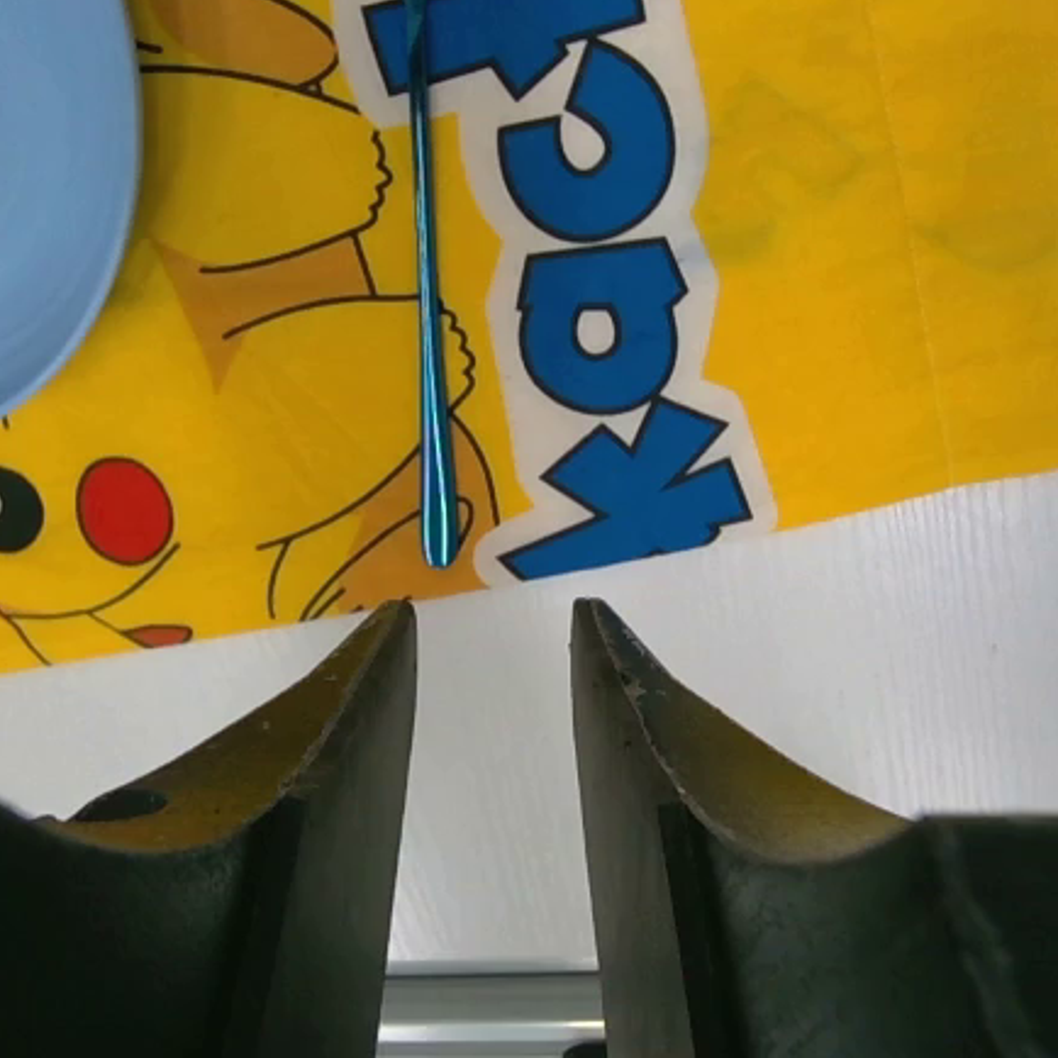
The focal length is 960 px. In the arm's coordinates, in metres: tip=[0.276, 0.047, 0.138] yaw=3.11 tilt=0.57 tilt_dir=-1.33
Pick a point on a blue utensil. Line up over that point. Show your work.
Blue utensil: at (430, 254)
Where the gripper would land: (571, 412)
Offset right in the picture ≈ -0.038 m
Offset up in the picture ≈ 0.042 m
Picture right, in the arm's axes = (cos(yaw), sin(yaw)) = (cos(3.11), sin(3.11)) = (-1.000, 0.032)
Picture up, in the arm's axes = (-sin(yaw), cos(yaw)) = (-0.032, -1.000)
Move = offset right · picture right + offset up · picture up = -0.038 · (-1.000, 0.032) + 0.042 · (-0.032, -1.000) = (0.037, -0.043) m
New position = tip + move = (0.276, 0.047) + (0.037, -0.043) = (0.313, 0.004) m
Distance to move = √(0.037² + (-0.043)²) = 0.057 m
Lined up already (within 0.02 m)? 0.057 ≥ 0.02, so no
